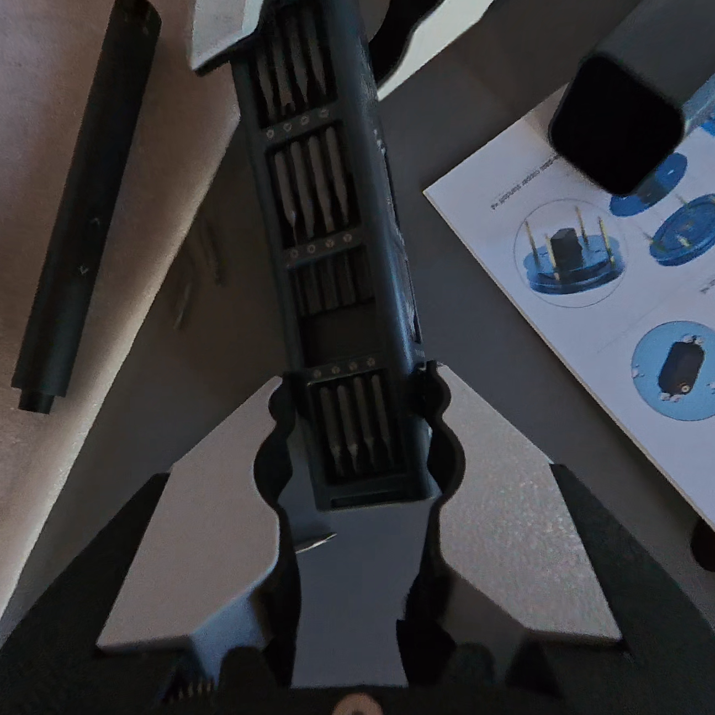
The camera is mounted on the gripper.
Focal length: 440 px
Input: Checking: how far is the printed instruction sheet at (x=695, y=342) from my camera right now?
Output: 0.176 m.
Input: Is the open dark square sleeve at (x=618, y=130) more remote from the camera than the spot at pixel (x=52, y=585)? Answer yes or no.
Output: Yes.
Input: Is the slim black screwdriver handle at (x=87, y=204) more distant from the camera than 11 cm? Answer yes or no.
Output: Yes.
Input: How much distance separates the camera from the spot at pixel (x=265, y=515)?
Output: 0.079 m.
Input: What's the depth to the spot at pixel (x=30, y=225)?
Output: 0.186 m.
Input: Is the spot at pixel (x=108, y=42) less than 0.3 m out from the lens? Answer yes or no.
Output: Yes.
